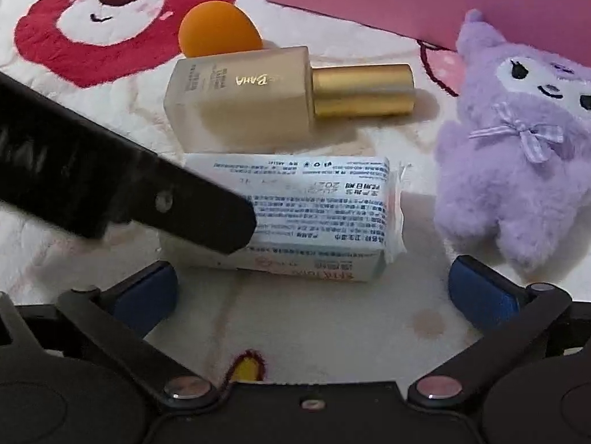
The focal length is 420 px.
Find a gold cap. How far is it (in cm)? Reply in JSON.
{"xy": [366, 91], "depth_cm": 17.8}
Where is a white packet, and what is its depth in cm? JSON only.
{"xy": [318, 206], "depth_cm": 12.8}
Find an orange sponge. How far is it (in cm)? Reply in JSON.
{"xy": [218, 35], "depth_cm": 20.2}
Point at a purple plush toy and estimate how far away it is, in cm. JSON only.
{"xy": [535, 138], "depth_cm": 12.8}
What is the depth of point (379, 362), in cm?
11.1
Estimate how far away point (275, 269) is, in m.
0.13
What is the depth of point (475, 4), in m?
0.19
